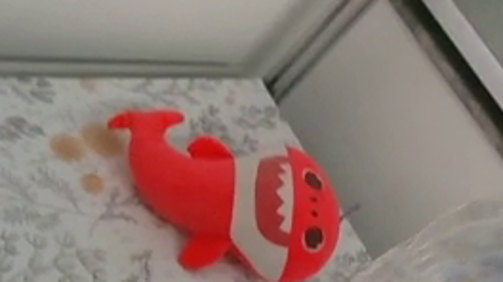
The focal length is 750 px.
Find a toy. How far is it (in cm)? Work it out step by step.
Pixel: (260, 208)
Edges: (131, 174), (337, 237)
Apparent size = sqrt((337 - 131)^2 + (237 - 174)^2) = 215 px
True size ≈ 18.9 cm
Depth = focal length * true size / apparent size = 750 * 18.9 / 215 = 65.9 cm
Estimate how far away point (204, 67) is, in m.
0.886
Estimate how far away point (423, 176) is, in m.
0.938
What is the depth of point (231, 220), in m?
0.642
